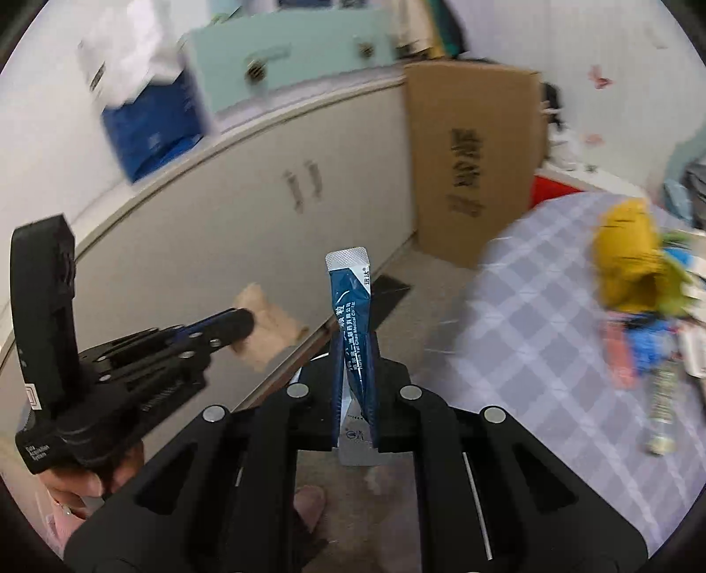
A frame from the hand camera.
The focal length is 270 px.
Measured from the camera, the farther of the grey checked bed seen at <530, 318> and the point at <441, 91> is the point at <441, 91>.
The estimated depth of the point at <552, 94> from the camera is 77.4cm.
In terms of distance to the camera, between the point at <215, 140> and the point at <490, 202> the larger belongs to the point at <490, 202>.
